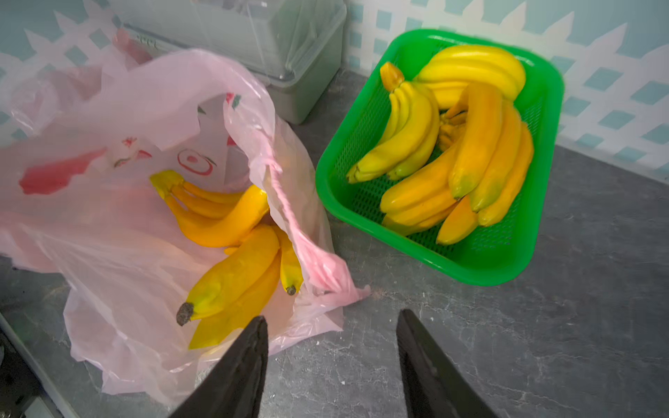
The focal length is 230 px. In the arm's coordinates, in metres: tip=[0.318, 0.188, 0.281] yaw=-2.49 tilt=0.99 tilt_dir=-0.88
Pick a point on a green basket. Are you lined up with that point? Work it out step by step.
Green basket: pixel (471, 275)
Going straight down, the gripper lands at: (341, 344)
Offset right in the picture ≈ 0.146 m
Offset up in the picture ≈ 0.062 m
Picture right, in the arm's axes = (cos(yaw), sin(yaw)) = (cos(-2.49), sin(-2.49)) = (-0.795, -0.606)
Picture up, in the arm's axes = (-sin(yaw), cos(yaw)) = (0.606, -0.795)
Move = offset right × picture right + offset up × picture up = 0.146 × (-0.795, -0.606) + 0.062 × (0.606, -0.795) = (-0.078, -0.138) m
Goal = tip + move = (0.318, 0.188) + (-0.078, -0.138) = (0.240, 0.050) m
Length of the move = √((-0.078)² + (-0.138)²) = 0.159 m
Lined up (within 0.02 m)? 0.159 ≥ 0.02, so no
